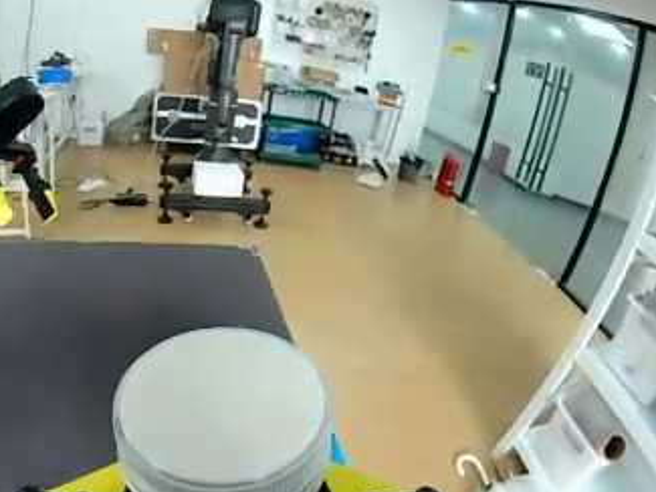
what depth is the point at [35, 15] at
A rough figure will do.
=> That's 10 feet.
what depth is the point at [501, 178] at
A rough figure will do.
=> That's 13 feet.
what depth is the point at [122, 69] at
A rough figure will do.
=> That's 12 feet.
